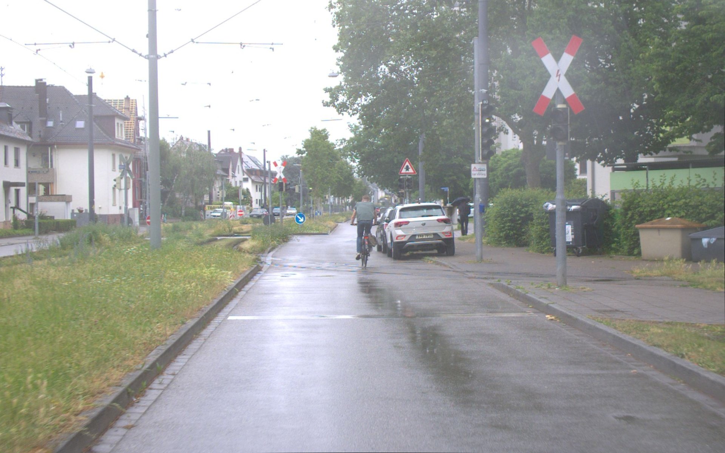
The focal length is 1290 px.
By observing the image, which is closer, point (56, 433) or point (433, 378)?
point (56, 433)

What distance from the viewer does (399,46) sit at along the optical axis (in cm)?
5868

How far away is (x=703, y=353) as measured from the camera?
39.2ft

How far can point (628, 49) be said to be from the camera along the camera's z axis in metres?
37.3

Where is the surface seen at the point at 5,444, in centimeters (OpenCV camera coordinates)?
(-189, 118, 689)

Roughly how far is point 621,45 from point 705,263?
11377 mm

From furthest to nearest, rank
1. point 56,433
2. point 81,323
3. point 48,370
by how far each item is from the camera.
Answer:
point 81,323 > point 48,370 > point 56,433

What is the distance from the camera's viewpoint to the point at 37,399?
817 cm

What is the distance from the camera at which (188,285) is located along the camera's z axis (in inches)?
723

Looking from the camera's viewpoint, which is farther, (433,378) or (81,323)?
(81,323)

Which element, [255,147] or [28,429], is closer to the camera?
[28,429]

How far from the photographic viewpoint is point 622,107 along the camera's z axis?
1386 inches

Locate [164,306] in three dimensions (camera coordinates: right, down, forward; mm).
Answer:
(-2323, 992, 15319)

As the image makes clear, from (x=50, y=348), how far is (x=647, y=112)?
27943 mm

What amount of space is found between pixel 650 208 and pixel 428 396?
68.9 ft

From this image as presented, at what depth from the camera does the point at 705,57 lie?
101 feet

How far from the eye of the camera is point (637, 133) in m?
36.1

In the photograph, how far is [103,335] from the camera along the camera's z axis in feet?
39.3

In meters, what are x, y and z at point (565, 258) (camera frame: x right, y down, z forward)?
(5.12, 0.90, 32.34)

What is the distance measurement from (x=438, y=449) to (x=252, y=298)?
42.9 ft

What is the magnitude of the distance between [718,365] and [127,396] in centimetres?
510

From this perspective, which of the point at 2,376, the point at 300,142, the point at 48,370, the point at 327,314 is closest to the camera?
the point at 2,376

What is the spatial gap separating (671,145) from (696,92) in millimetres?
6231
